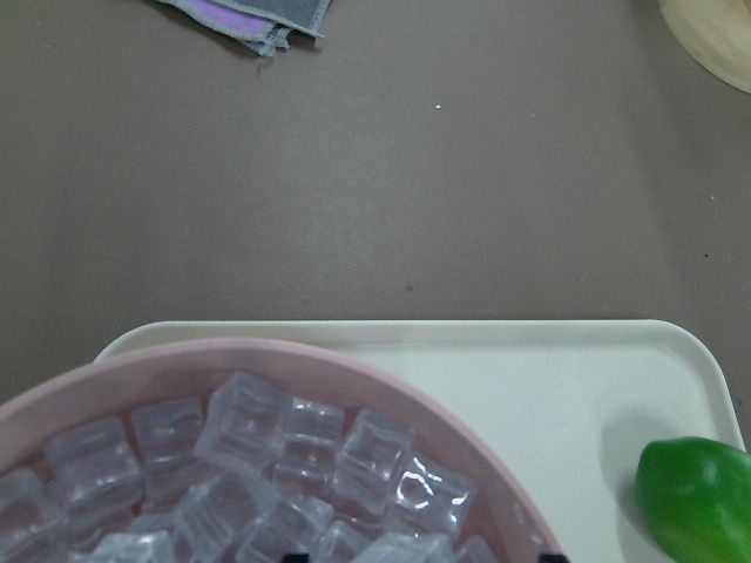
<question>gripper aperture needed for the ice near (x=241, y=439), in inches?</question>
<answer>Looks like 1.0 inches.</answer>
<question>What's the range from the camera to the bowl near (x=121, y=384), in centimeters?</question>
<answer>16.0 centimeters or so.</answer>
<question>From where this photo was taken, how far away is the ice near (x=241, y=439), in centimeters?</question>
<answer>16.8 centimeters.</answer>
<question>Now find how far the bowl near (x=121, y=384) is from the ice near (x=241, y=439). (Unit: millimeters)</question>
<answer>About 39 millimeters, straight-line.</answer>
